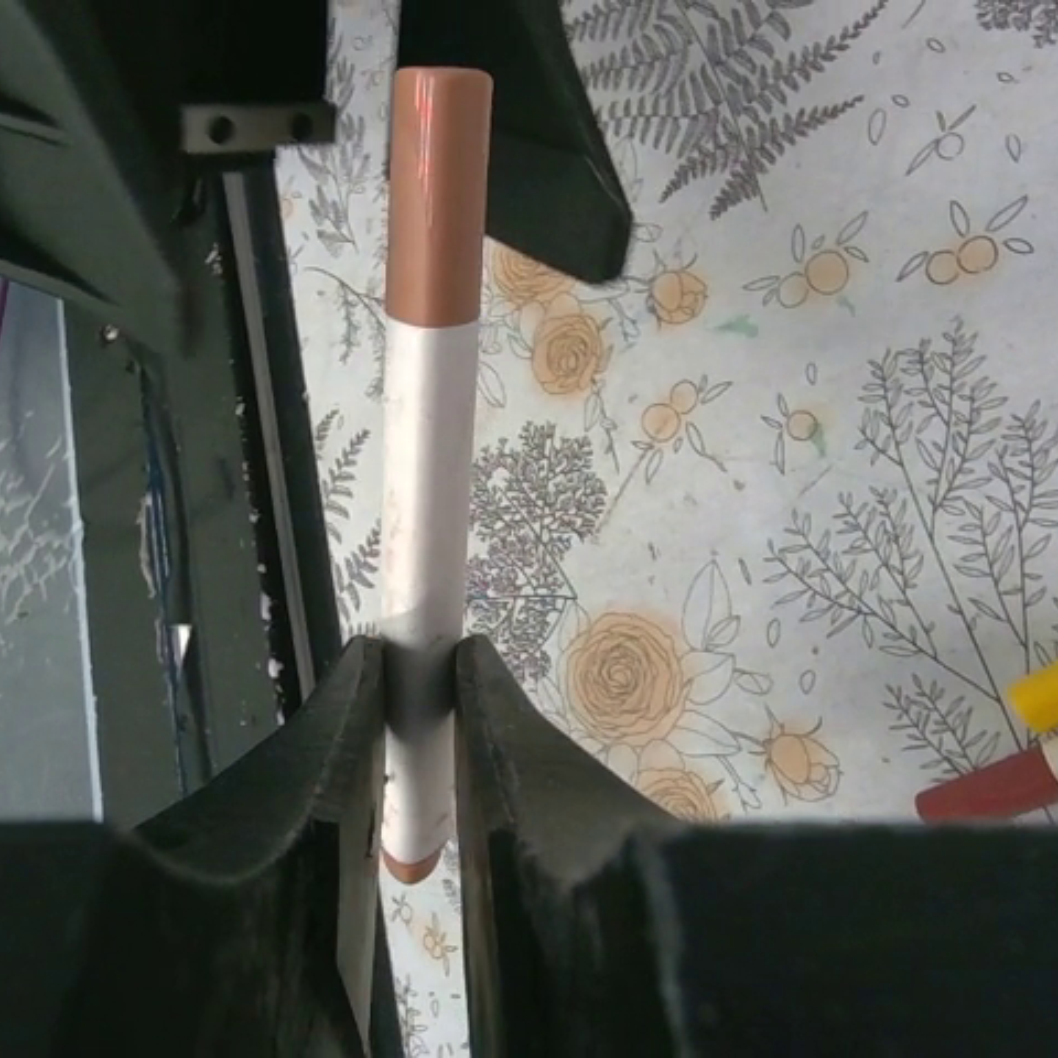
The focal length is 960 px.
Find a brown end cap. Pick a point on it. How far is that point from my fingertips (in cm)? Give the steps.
Where the fingertips would meet: pixel (420, 657), depth: about 14.9 cm
Brown end cap: pixel (439, 98), depth: about 11.3 cm
Forward = object depth - fingertip depth = 11.3 - 14.9 = -3.6 cm
Right of the fingertips: about 0.2 cm
Down from the fingertips: about -7.1 cm
Straight-line distance = sqrt(forward^2 + right^2 + down^2) = sqrt((-3.6)^2 + 0.2^2 + (-7.1)^2) = 8.0 cm
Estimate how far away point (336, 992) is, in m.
0.075
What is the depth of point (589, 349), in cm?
30.6
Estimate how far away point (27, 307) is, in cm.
53.8
